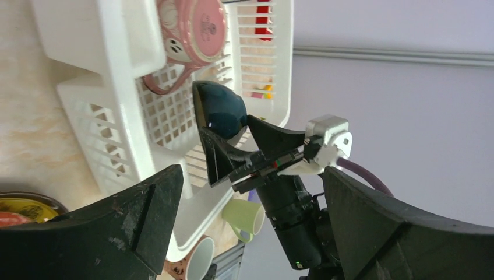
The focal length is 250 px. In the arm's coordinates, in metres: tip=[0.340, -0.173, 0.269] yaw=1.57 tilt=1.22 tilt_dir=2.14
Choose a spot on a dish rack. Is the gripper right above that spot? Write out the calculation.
Dish rack: pixel (134, 126)
Spot straight below the gripper: (15, 124)
Offset right in the image: about 0.014 m
Offset up in the image: about 0.011 m
Image right, in the arm's axes = (cos(yaw), sin(yaw)) = (cos(1.57), sin(1.57)) = (0.001, 1.000)
Image up, in the arm's axes = (-sin(yaw), cos(yaw)) = (-1.000, 0.001)
Move = offset right * image right + offset up * image up = 0.014 * (0.001, 1.000) + 0.011 * (-1.000, 0.001) = (-0.011, 0.014) m
New position = tip + move = (0.340, -0.173) + (-0.011, 0.014) = (0.329, -0.159) m
Length of the move = sqrt((-0.011)^2 + 0.014^2) = 0.018 m
Lined up (within 0.02 m)? 0.018 < 0.02, so yes
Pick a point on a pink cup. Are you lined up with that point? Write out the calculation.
Pink cup: pixel (193, 18)
Spot straight below the gripper: (15, 124)
Offset right in the image: about 0.115 m
Offset up in the image: about 0.099 m
Image right, in the arm's axes = (cos(yaw), sin(yaw)) = (cos(1.57), sin(1.57)) = (0.001, 1.000)
Image up, in the arm's axes = (-sin(yaw), cos(yaw)) = (-1.000, 0.001)
Move = offset right * image right + offset up * image up = 0.115 * (0.001, 1.000) + 0.099 * (-1.000, 0.001) = (-0.099, 0.115) m
New position = tip + move = (0.340, -0.173) + (-0.099, 0.115) = (0.241, -0.058) m
Length of the move = sqrt((-0.099)^2 + 0.115^2) = 0.152 m
Lined up (within 0.02 m)? 0.152 >= 0.02, so no
